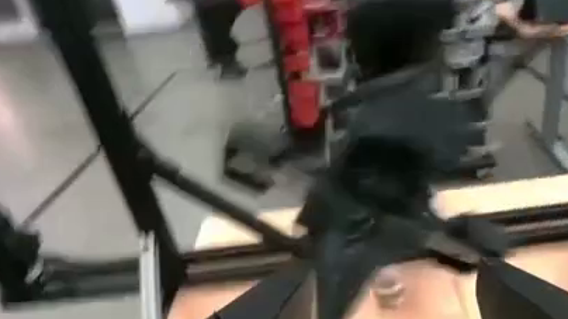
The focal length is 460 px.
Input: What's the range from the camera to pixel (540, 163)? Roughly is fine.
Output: It's 2.4 metres away.
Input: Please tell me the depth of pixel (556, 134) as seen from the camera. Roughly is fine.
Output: About 2.4 metres.
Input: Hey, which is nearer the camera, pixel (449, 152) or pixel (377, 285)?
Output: Going with pixel (449, 152).
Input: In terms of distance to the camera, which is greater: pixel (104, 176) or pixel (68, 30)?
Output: Pixel (104, 176) is farther.
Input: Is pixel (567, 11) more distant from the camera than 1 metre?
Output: Yes
